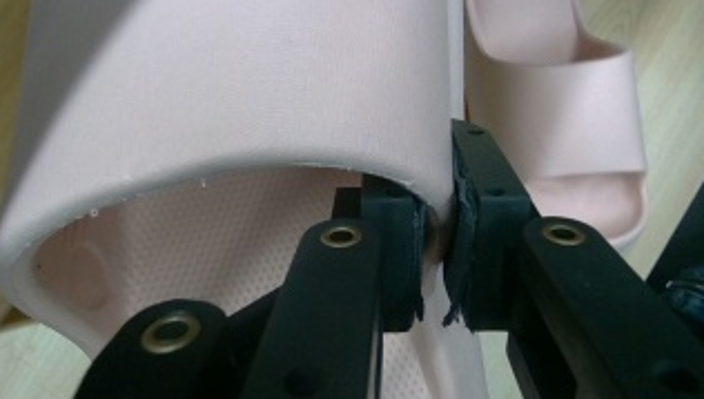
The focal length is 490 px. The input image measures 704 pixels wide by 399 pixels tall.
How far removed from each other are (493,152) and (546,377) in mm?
46

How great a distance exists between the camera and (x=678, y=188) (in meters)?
0.344

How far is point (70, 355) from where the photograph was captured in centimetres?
35.6

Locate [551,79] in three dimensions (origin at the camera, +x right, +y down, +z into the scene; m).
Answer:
(0.121, -0.073, 0.280)

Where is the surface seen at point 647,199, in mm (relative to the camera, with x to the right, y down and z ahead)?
(201, 0, 312)

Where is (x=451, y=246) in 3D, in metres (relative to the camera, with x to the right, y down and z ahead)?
(0.021, 0.010, 0.099)

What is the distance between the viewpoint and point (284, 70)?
0.298 ft

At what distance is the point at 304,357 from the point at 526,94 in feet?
0.895

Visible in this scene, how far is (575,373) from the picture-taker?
6.0 cm

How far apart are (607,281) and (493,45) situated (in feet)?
0.985

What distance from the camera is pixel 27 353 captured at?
1.170ft

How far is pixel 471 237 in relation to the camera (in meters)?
0.087

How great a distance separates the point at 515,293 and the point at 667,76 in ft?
1.173

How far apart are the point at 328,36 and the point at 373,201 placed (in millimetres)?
34

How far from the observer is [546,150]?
29.4 cm

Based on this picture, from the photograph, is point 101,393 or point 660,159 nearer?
point 101,393

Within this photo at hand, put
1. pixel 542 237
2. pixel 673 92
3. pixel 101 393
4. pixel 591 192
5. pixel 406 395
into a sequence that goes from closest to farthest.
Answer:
1. pixel 101 393
2. pixel 542 237
3. pixel 406 395
4. pixel 591 192
5. pixel 673 92

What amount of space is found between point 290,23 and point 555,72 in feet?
0.763

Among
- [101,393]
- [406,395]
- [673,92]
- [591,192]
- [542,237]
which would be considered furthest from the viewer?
[673,92]

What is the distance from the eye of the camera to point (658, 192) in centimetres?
34.5

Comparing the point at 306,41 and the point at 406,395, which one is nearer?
the point at 306,41

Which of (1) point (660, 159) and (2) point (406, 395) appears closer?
(2) point (406, 395)

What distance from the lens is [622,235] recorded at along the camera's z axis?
30.8 centimetres
